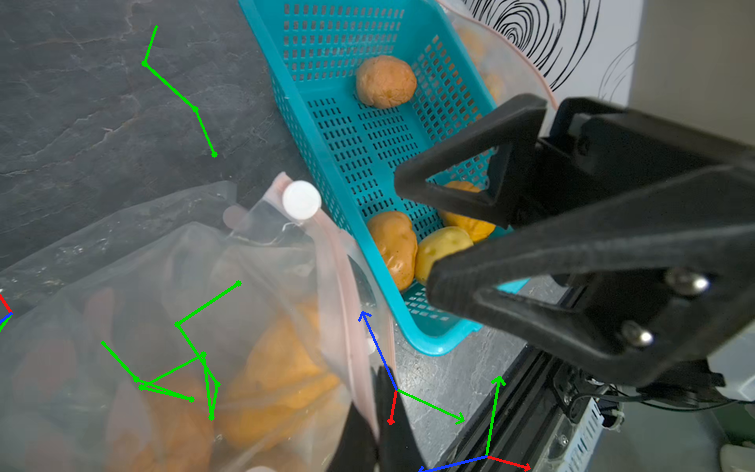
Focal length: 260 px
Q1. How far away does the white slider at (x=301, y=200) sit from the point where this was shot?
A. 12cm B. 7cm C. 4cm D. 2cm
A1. A.

